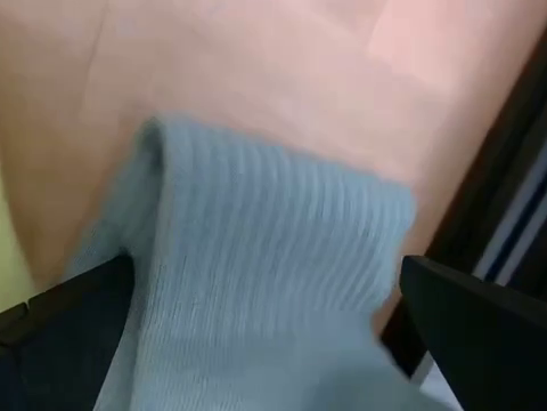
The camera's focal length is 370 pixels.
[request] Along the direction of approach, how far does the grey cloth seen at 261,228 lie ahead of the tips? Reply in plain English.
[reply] Counting only the direction the gripper points, the grey cloth seen at 261,228 is ahead of the jaw tips by 1.0 cm.
